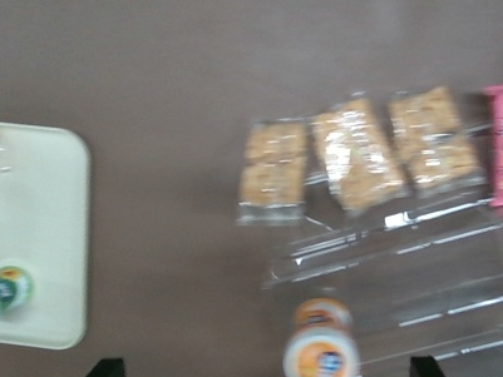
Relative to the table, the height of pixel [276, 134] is 0.026 m.
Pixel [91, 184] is 0.000 m above the table.
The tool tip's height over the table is 0.391 m.
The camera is 0.535 m above the table.
